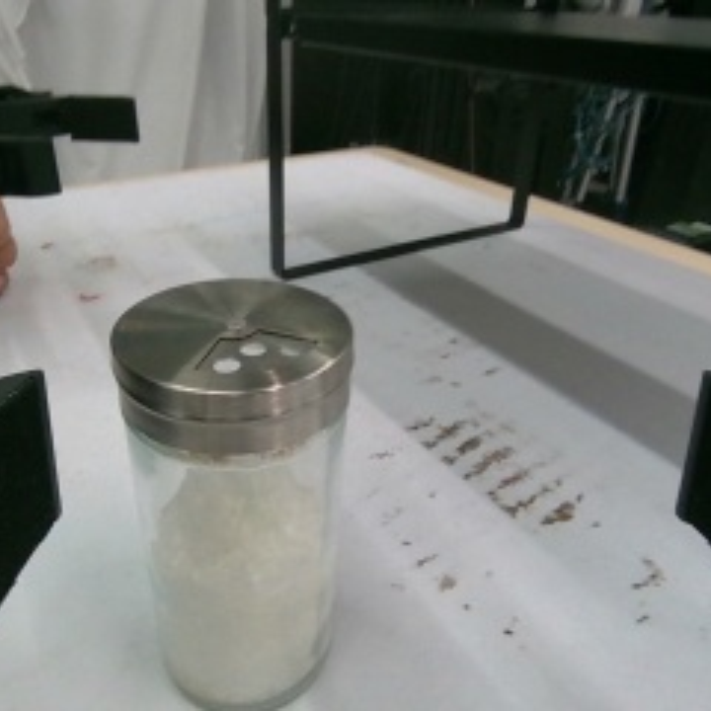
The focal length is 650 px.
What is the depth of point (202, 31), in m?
1.73
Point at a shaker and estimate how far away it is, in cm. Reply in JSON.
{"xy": [235, 490], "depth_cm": 12.4}
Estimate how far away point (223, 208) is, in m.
0.52
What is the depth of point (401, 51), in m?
0.27
